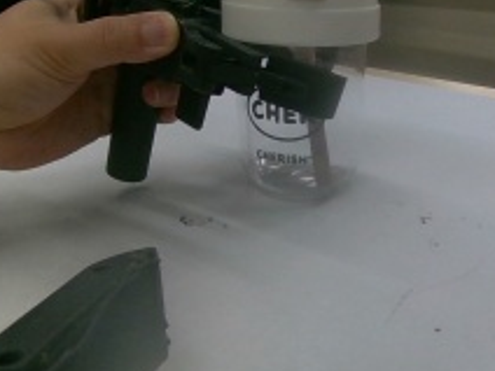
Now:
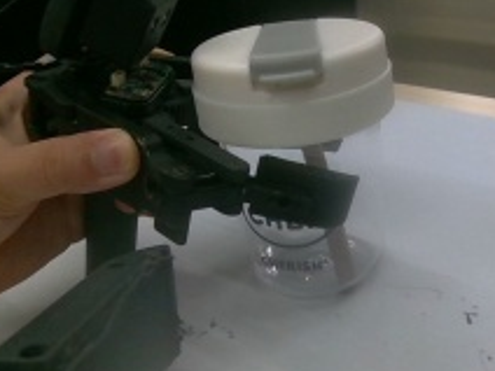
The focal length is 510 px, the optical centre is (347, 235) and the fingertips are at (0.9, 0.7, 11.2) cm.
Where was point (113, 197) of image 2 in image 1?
[145, 83]
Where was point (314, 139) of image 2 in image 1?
[316, 42]
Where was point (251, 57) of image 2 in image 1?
out of view
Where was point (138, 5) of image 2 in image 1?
out of view
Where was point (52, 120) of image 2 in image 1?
[107, 9]
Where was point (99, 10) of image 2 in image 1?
out of view
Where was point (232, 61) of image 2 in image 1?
out of view
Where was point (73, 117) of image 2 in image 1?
[125, 5]
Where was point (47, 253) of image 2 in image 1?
[85, 135]
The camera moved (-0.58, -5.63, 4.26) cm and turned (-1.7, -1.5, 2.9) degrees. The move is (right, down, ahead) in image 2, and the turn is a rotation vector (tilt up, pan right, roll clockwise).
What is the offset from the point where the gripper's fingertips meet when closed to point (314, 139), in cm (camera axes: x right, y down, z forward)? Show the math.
In image 1: (316, 42)
Lens distortion: small
Without the rotation = (316, 42) rotated by (1.7, 1.5, -2.9) degrees = (319, 26)
Shift in y = 26 - 139 = -113 px
Pixels from centre = 26 - 235 = -209 px
Depth = (focal length * move down - pixels from centre * move ahead) / shift = (510 * (-5.63) - (-209) * 4.26) / (-113) = (-2871.3 - (-890.34)) / (-113) = -1980.96 / (-113) = 17.5 cm
Right of the camera = (x - centre x) * depth / focal length = (314 - 347) * 17.5 / 510 = -1.1 cm
Down from the camera = (y - centre y) * depth / focal length = (139 - 235) * 17.5 / 510 = -3.3 cm
From the fingertips = (right, down, depth) - fingertips = (-1.1, -3.3, 17.5) - (0.9, 0.7, 11.2) = (-2.0, -4.0, 6.3) cm
Between the fingers? no
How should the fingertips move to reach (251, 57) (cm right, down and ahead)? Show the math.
In image 1: out of view, so can't triangulate
Depth by eye ≈ 17.6 cm
Right of the camera = (x - centre x) * depth / focal length = (251 - 347) * 17.6 / 510 = -3.3 cm
Down from the camera = (y - centre y) * depth / focal length = (57 - 235) * 17.6 / 510 = -6.1 cm
From the fingertips = (right, down, depth) - fingertips = (-3.3, -6.1, 17.6) - (0.9, 0.7, 11.2) = (-4.2, -6.8, 6.4) cm
Between the fingers? no
